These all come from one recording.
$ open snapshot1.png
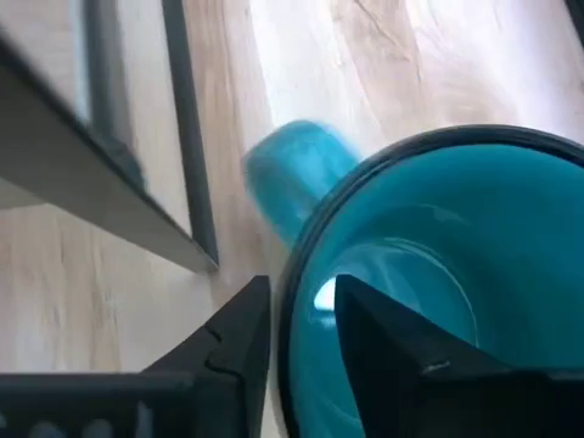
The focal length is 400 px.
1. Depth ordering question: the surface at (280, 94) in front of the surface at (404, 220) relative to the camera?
no
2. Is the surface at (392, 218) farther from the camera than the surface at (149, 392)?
yes
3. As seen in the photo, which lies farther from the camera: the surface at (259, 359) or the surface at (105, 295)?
the surface at (105, 295)
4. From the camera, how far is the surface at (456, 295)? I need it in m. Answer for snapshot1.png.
approximately 0.180 m
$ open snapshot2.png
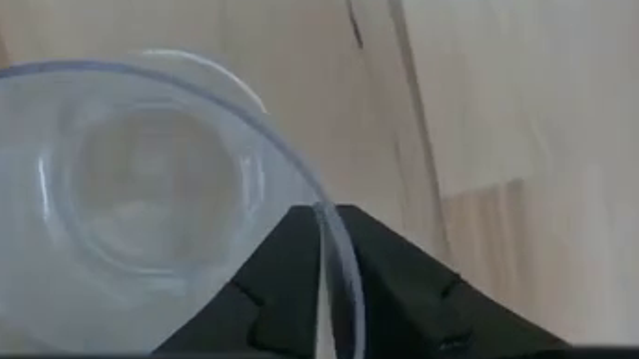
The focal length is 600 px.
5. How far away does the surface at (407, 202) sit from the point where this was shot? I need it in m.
approximately 0.167 m
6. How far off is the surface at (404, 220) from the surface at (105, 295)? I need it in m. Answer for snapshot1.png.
approximately 0.136 m
